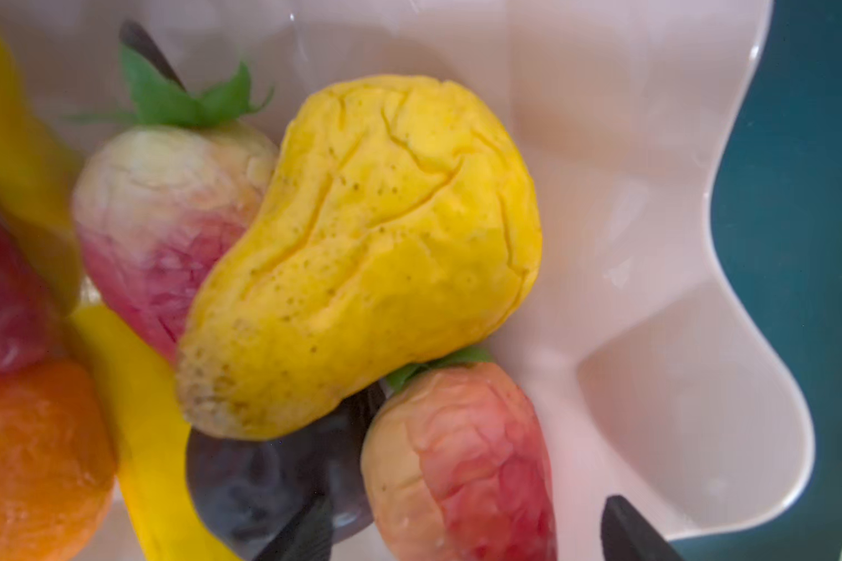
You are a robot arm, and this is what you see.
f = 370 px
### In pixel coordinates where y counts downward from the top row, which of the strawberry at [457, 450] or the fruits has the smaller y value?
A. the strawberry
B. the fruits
B

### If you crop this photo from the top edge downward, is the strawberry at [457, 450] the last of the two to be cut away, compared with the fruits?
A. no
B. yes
B

